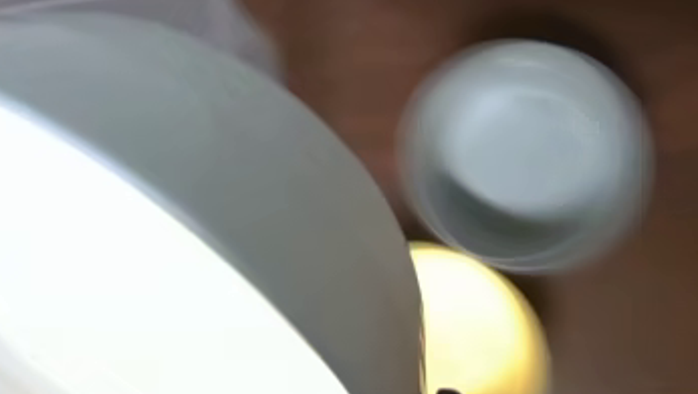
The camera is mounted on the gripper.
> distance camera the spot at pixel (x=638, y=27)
36.3 centimeters
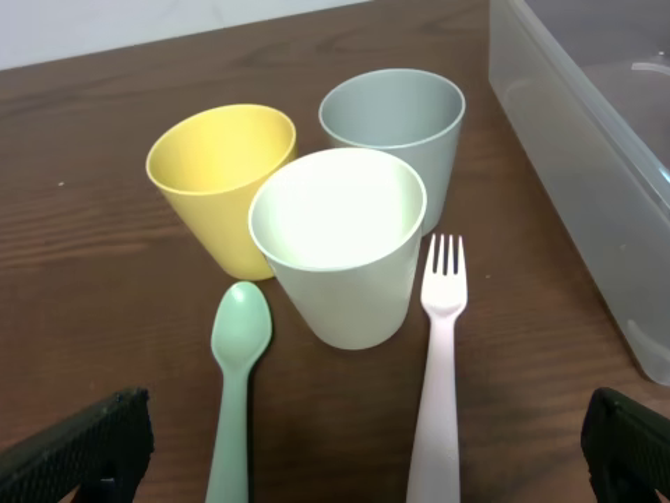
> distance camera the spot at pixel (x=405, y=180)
20.8 centimeters
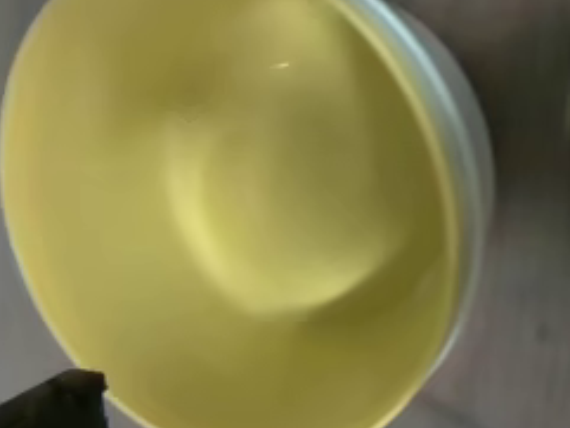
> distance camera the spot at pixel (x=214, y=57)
21.5 centimeters
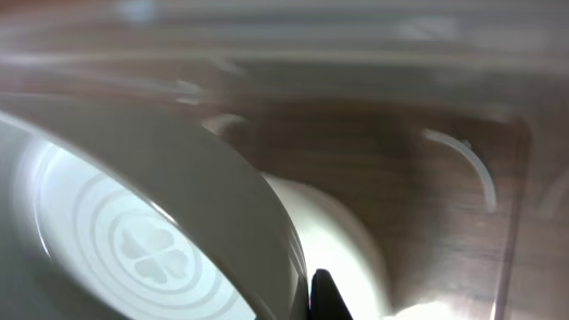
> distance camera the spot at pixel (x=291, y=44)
15.6 centimeters
